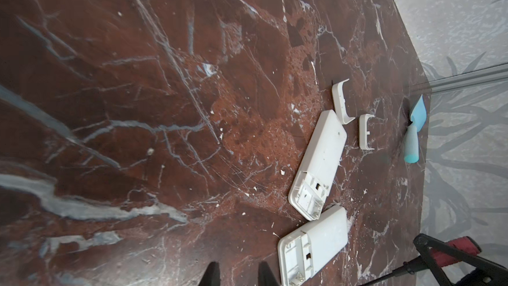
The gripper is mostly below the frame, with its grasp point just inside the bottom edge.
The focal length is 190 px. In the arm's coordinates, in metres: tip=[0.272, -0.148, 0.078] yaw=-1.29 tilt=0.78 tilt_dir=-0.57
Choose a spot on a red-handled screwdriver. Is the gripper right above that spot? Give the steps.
Red-handled screwdriver: at (464, 244)
Spot straight below the gripper: (183, 234)
Offset right in the image: about 0.320 m
Offset up in the image: about -0.044 m
Image right, in the arm's axes = (cos(yaw), sin(yaw)) = (cos(-1.29), sin(-1.29)) = (0.277, -0.961)
Image up, in the arm's axes = (-sin(yaw), cos(yaw)) = (0.961, 0.277)
Move = offset right * image right + offset up * image up = 0.320 * (0.277, -0.961) + (-0.044) * (0.961, 0.277) = (0.046, -0.320) m
Target = tip + move = (0.272, -0.148) + (0.046, -0.320) = (0.318, -0.468) m
Distance to move = sqrt(0.046^2 + (-0.320)^2) = 0.323 m
Lined up (within 0.02 m)? 0.323 >= 0.02, so no
